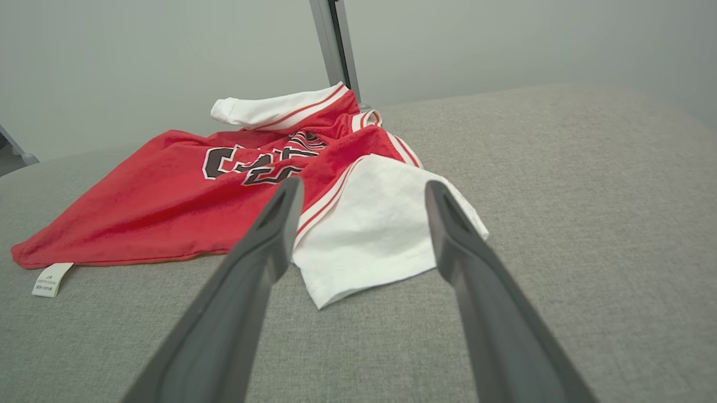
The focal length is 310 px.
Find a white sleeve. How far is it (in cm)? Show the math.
Position in the image: (274, 113)
Edge pixels: (214, 119), (334, 102)
Apparent span = sqrt((334 - 214)^2 + (119 - 102)^2) = 121 px
True span ≈ 13.6 cm
Depth = focal length * true span / apparent span = 310 * 13.6 / 121 = 34.8 cm
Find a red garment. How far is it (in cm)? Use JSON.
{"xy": [169, 210], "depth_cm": 28.4}
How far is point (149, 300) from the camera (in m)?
0.224
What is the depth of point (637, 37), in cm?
60.2
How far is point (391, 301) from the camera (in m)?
0.197
